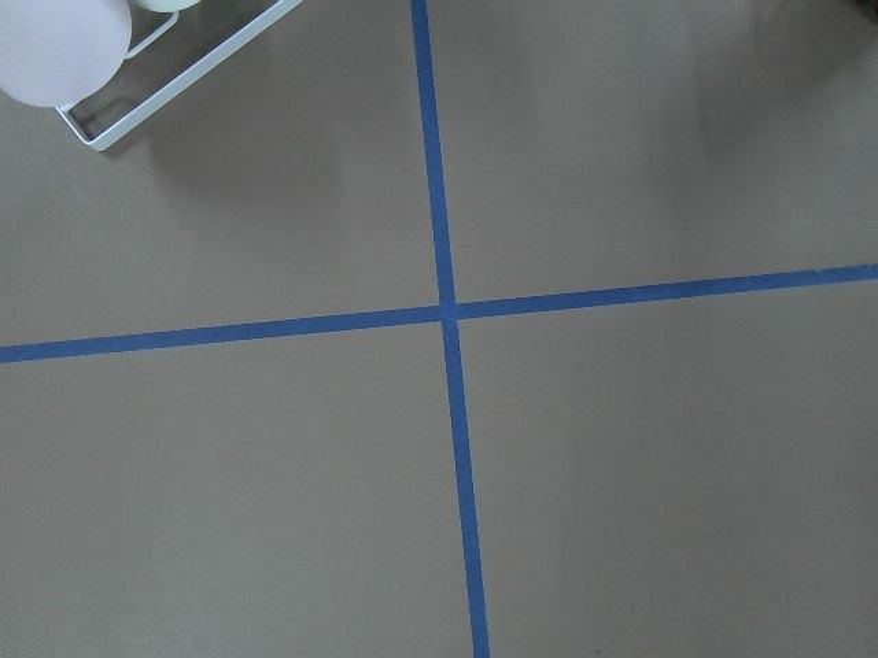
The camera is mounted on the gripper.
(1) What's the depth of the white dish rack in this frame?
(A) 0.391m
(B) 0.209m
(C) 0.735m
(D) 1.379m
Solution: A
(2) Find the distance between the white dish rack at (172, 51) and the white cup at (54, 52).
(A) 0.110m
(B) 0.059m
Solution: A
